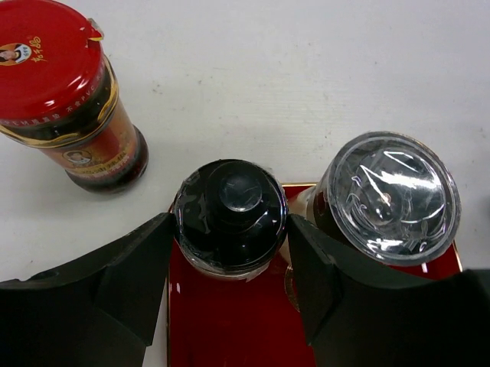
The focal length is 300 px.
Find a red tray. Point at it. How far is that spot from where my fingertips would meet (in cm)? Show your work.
Where the fingertips would meet: at (229, 221), depth ≈ 14.9 cm
Red tray: at (230, 329), depth ≈ 23.0 cm
Forward = object depth - fingertip depth = 23.0 - 14.9 = 8.1 cm
Right of the fingertips ≈ -0.2 cm
Down from the fingertips ≈ 9.3 cm
Distance = √(forward² + right² + down²) = √(8.1² + (-0.2)² + 9.3²) = 12.3 cm
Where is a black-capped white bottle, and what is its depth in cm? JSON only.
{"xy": [230, 209], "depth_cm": 10.7}
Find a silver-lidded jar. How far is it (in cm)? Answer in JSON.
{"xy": [387, 196], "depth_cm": 13.1}
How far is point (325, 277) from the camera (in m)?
0.09
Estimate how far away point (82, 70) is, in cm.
13.4
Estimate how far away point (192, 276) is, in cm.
23.8
